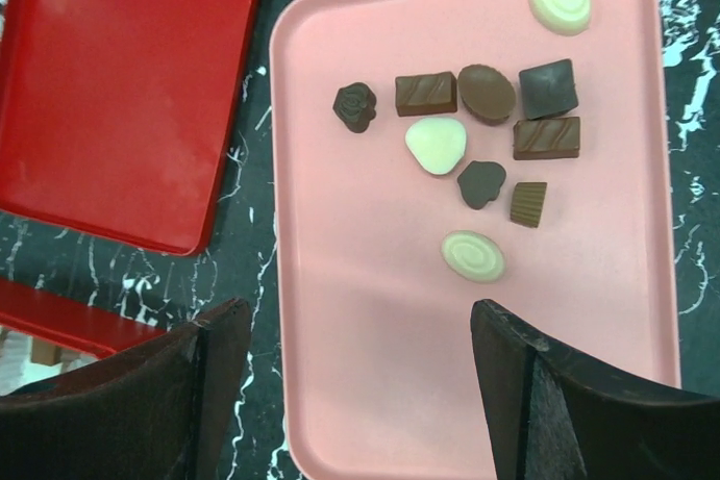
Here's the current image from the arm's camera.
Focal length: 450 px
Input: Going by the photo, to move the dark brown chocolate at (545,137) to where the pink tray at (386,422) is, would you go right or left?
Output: Left.
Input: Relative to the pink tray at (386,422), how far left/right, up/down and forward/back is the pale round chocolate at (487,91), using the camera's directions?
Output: Right by 0.055 meters, then up by 0.192 meters, then back by 0.030 meters.
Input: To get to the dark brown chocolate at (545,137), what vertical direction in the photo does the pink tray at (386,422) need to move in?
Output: Up.
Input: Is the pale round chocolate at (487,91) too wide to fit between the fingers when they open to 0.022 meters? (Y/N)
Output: Y.
